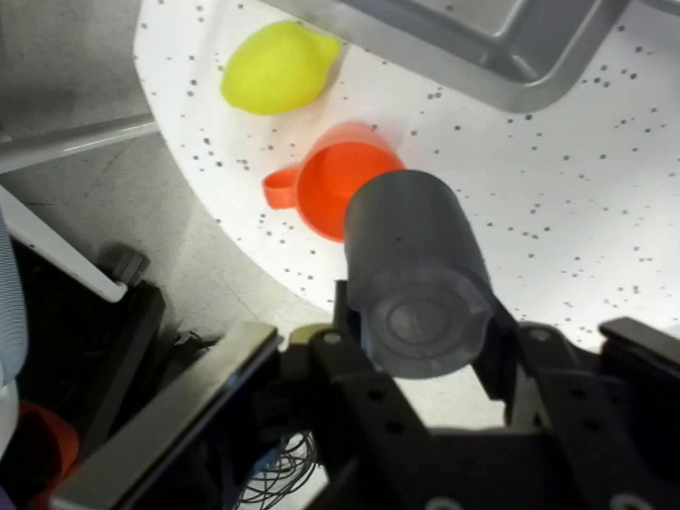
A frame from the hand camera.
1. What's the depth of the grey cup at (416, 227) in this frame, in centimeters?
Maybe 15.7cm.
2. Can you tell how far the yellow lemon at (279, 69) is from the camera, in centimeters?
About 23.0cm.
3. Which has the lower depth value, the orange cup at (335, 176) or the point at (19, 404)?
The orange cup at (335, 176) is closer to the camera.
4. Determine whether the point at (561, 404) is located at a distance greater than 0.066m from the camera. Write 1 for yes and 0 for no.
1
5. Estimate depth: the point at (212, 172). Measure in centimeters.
Somewhere near 29.3cm.
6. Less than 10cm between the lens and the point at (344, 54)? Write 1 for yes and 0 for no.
0
